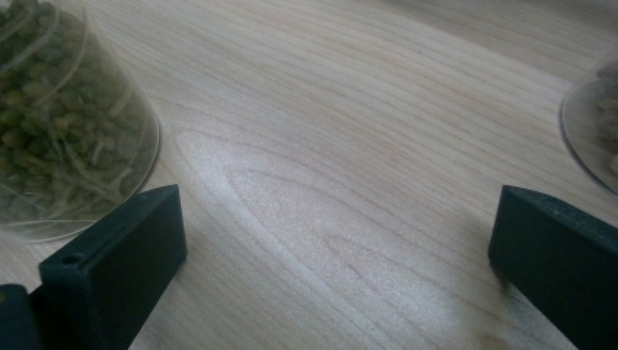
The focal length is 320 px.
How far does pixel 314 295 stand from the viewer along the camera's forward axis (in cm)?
9.9

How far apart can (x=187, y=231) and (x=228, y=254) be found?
0.056 feet

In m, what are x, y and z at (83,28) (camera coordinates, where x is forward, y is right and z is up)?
(0.086, -0.061, 0.040)

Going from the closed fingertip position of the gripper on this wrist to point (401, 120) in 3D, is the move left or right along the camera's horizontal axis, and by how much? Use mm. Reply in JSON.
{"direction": "right", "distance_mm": 29}

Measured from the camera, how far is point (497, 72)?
14.1 cm

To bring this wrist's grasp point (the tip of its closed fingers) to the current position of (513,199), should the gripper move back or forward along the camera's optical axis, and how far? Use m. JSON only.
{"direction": "back", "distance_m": 0.036}

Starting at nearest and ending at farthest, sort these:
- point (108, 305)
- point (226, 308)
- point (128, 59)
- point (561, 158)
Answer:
point (108, 305) → point (226, 308) → point (561, 158) → point (128, 59)

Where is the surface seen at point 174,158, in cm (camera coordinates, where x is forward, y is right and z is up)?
(12.4, -5.3, 0.7)

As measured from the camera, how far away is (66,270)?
5.2 cm

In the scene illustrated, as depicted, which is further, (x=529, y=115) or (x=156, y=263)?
(x=529, y=115)

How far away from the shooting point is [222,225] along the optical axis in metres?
0.110

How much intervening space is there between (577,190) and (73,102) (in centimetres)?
16.4

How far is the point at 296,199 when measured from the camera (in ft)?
0.375

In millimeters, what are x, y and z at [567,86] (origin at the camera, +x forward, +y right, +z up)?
(136, 112, 38)

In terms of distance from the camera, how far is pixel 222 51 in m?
0.151

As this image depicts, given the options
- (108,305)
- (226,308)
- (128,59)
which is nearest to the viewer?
(108,305)

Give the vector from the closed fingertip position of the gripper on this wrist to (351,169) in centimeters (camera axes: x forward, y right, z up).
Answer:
(0.7, 0.8, 0.9)

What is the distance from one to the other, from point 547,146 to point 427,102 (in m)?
0.048

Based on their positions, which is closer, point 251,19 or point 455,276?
point 455,276

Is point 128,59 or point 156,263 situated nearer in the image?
point 156,263

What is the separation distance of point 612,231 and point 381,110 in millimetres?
86

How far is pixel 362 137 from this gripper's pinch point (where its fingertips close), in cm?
2.8

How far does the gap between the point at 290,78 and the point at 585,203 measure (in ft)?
0.401

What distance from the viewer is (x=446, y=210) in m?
0.111

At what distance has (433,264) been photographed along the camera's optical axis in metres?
0.102

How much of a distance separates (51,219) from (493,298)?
0.455ft

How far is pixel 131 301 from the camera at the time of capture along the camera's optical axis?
0.210ft
